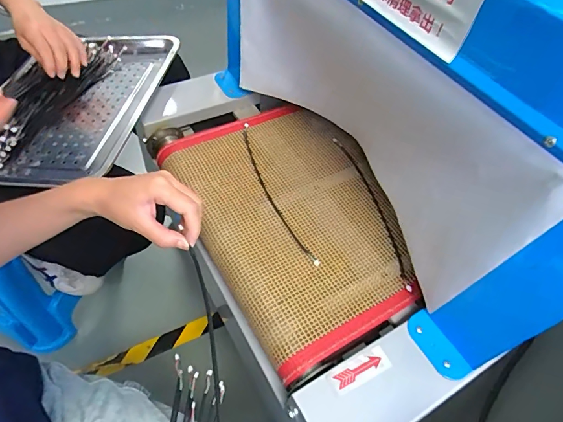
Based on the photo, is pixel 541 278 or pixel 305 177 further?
pixel 305 177

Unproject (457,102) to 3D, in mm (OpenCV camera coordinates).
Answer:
(146, -90, 326)

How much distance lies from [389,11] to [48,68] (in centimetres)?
55.4

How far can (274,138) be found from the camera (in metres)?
0.64

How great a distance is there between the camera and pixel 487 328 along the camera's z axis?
401 mm

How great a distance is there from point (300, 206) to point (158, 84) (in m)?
0.34

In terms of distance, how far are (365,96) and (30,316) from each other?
82.7 centimetres

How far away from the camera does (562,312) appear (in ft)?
1.04

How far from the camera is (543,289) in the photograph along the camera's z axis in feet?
1.05

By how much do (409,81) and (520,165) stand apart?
0.416 ft

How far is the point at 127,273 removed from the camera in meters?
1.12

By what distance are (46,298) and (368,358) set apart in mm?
776

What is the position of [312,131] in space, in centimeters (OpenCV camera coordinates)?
(5.2, -13.5, 65.6)

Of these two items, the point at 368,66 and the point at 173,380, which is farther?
the point at 173,380

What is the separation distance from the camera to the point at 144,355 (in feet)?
3.20

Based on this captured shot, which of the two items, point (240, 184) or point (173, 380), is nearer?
point (240, 184)

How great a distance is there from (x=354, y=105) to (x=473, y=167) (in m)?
0.18

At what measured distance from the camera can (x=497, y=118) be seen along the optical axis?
0.980 ft

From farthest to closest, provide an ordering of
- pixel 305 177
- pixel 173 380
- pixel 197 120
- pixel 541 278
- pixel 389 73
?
pixel 173 380
pixel 197 120
pixel 305 177
pixel 389 73
pixel 541 278

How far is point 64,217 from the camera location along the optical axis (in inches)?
14.87

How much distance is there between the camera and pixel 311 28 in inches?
18.73

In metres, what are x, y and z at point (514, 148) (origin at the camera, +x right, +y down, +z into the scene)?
(0.176, -0.048, 0.300)

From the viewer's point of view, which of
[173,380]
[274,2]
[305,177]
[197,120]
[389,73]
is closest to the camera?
[389,73]
